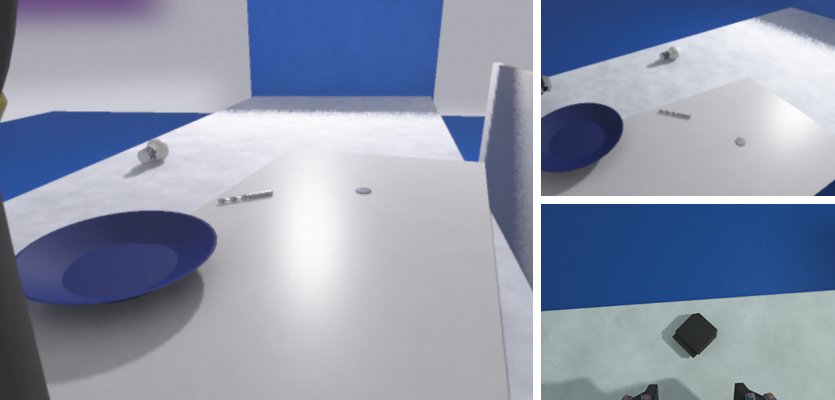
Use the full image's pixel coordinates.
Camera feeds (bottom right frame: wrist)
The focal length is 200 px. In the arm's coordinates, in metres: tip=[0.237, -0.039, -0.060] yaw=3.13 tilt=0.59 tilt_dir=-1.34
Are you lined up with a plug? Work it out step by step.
Plug: pixel (695, 334)
Spot straight below the gripper: (699, 391)
Offset right in the image: about -0.002 m
Offset up in the image: about 0.058 m
Image right, in the arm's axes = (cos(yaw), sin(yaw)) = (cos(3.13), sin(3.13)) = (-1.000, 0.012)
Image up, in the arm's axes = (-sin(yaw), cos(yaw)) = (-0.012, -1.000)
Move = offset right * image right + offset up * image up = -0.002 * (-1.000, 0.012) + 0.058 * (-0.012, -1.000) = (0.001, -0.058) m
New position = tip + move = (0.237, -0.039) + (0.001, -0.058) = (0.238, -0.097) m
Distance to move = sqrt(0.001^2 + (-0.058)^2) = 0.058 m
Lined up (within 0.02 m)? 0.058 >= 0.02, so no
